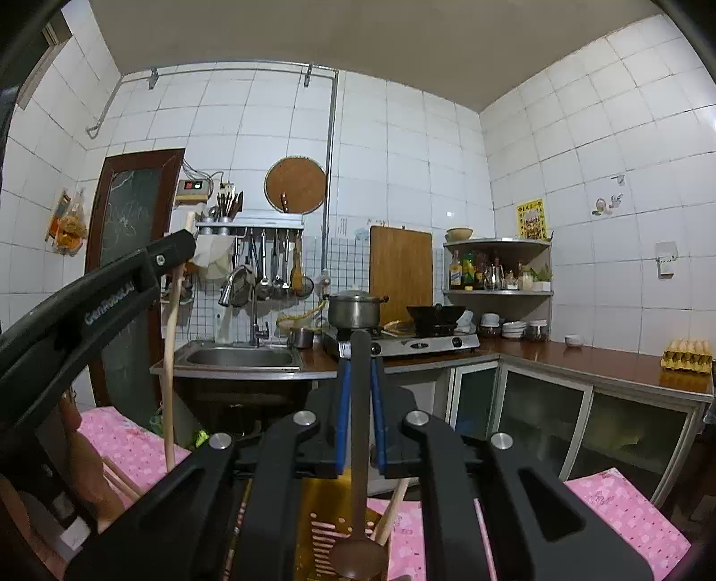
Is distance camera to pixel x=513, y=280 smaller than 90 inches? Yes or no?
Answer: yes
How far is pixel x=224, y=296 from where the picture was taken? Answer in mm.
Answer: Approximately 1066 millimeters.
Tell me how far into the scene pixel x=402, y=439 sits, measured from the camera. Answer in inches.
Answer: Close to 2.7 inches.
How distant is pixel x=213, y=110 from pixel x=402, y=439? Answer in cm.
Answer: That's roughly 197.2 centimeters.
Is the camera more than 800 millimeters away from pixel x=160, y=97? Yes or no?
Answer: yes
